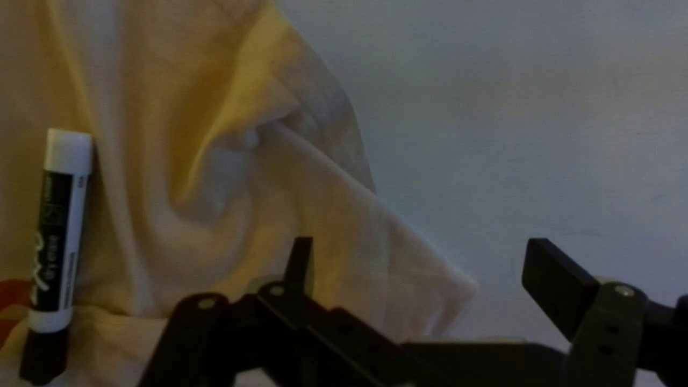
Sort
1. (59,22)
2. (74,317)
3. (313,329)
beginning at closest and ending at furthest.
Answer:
(313,329)
(59,22)
(74,317)

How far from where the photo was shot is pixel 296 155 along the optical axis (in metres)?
0.190

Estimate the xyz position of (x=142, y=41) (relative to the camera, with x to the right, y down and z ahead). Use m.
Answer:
(-0.095, -0.072, 0.184)

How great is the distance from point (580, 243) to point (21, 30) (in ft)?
0.959

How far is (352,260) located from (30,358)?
0.545 feet

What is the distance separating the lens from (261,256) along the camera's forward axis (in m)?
0.200

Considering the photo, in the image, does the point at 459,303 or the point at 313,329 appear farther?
the point at 459,303

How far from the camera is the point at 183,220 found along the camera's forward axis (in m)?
0.198

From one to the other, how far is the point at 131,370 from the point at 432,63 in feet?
0.716

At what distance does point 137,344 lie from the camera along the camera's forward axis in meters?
0.203

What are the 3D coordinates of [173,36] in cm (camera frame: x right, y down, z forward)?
(-8.1, -7.4, 18.4)

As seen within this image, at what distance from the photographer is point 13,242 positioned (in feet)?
0.660

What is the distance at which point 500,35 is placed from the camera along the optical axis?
0.186 metres

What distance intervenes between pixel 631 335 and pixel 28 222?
0.251 meters

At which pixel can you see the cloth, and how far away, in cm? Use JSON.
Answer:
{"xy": [322, 214], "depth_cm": 19.6}

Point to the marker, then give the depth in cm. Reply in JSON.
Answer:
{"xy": [56, 236], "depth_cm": 18.8}

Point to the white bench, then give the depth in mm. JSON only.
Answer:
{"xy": [510, 107], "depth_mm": 193}

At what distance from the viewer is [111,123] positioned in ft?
0.617

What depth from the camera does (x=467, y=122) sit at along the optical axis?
0.636 ft

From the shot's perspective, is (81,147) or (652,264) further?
(652,264)
